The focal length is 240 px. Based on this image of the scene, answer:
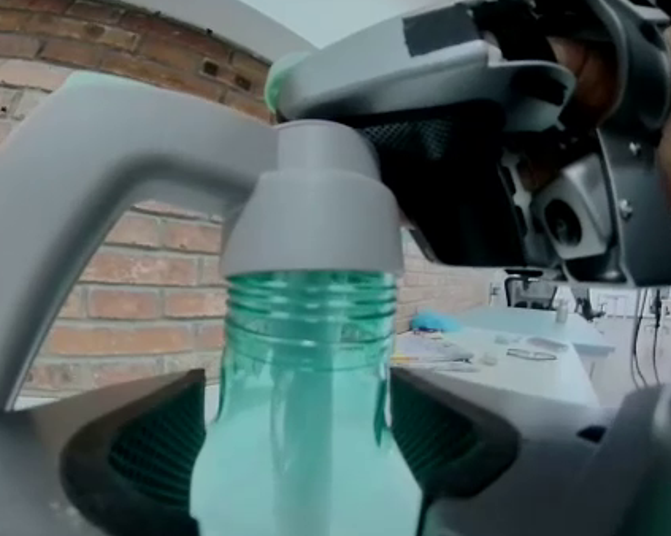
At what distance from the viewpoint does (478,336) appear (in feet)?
2.846

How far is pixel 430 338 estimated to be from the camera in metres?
0.743

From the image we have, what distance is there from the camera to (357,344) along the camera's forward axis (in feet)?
0.244

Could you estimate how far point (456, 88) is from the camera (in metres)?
0.077

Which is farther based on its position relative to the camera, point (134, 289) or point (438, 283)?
point (438, 283)

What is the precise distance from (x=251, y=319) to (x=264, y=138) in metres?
0.063

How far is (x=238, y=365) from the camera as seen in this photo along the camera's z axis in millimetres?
54

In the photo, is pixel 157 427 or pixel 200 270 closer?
pixel 157 427

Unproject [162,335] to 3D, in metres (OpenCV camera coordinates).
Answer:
(-0.285, 0.117, 0.332)

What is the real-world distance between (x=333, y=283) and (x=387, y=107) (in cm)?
7.7

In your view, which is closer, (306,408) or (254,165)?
(306,408)

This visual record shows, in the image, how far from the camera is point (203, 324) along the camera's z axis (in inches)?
15.18

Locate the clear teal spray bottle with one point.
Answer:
[305,470]

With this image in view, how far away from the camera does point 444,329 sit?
35.75 inches

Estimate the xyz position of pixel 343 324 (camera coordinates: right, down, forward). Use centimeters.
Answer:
(0.3, 1.7, 7.2)

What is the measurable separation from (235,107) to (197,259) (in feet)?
1.065

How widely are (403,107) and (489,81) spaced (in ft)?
0.120

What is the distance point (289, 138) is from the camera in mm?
80
